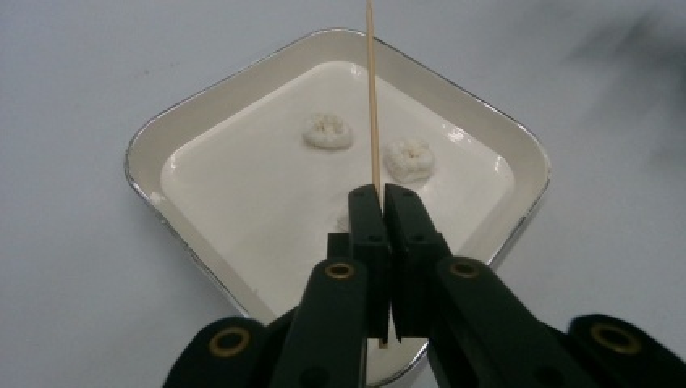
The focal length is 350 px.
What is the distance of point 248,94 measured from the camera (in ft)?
0.619

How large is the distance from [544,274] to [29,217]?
0.734 feet

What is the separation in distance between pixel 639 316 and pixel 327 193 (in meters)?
0.140

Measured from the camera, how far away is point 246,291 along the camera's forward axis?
0.135 meters

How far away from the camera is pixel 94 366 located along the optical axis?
0.398 ft

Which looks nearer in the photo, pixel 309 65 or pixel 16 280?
pixel 16 280

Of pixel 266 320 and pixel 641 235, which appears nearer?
pixel 266 320

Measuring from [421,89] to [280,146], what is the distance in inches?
3.36

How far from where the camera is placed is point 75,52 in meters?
0.211

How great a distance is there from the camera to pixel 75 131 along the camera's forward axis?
0.178 meters

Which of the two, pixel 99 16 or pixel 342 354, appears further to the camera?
pixel 99 16

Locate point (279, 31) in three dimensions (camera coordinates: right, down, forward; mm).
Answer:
(-43, -109, 235)

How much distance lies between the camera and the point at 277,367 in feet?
0.160

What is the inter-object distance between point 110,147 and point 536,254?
0.685ft

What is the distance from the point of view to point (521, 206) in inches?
6.18

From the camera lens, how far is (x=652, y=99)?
0.718 ft

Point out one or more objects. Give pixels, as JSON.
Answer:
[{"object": "thin wooden skewer", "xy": [372, 97]}]

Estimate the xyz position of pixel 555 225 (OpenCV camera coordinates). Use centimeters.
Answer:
(10.0, 1.5, 16.5)
